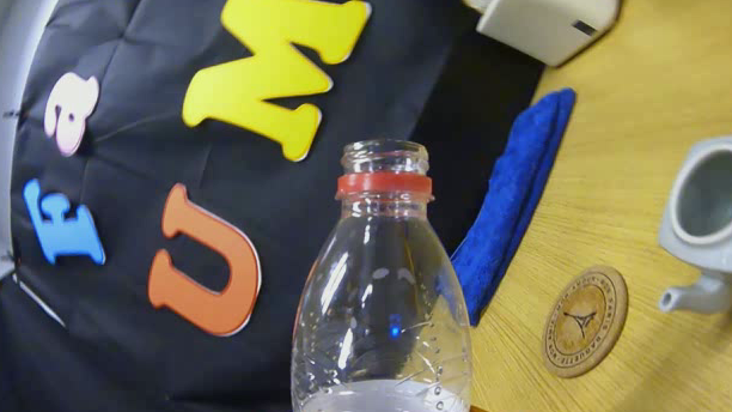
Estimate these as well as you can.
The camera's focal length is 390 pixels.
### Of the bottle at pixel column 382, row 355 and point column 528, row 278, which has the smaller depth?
The bottle at pixel column 382, row 355

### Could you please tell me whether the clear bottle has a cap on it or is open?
The clear bottle is open, with no cap on it.

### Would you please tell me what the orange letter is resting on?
A black sheet of material

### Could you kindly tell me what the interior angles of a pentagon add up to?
The interior angles of a pentagon add up to 540 degrees.

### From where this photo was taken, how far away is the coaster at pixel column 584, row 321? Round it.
About 23 cm

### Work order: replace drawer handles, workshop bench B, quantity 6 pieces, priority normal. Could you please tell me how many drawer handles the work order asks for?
6 pieces

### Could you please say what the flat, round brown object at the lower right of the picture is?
A round coaster

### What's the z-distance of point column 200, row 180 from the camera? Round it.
About 68 cm

